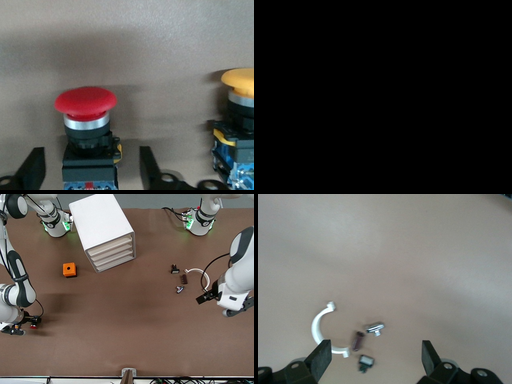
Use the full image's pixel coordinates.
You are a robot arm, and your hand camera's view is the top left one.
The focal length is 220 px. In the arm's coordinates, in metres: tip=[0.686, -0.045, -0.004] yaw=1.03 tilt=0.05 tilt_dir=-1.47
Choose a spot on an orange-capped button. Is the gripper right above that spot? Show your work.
Orange-capped button: at (253, 120)
Spot straight below the gripper: (91, 155)
Offset right in the picture ≈ 0.098 m
Offset up in the picture ≈ 0.038 m
Picture right, in the arm's axes = (cos(yaw), sin(yaw)) = (cos(1.03), sin(1.03)) = (0.515, 0.857)
Picture up, in the arm's axes = (-sin(yaw), cos(yaw)) = (-0.857, 0.515)
Move = offset right × picture right + offset up × picture up = 0.098 × (0.515, 0.857) + 0.038 × (-0.857, 0.515) = (0.018, 0.104) m
New position = tip + move = (0.686, -0.045) + (0.018, 0.104) = (0.704, 0.059) m
Distance to move = √(0.018² + 0.104²) = 0.106 m
Lined up (within 0.02 m)? 0.106 ≥ 0.02, so no
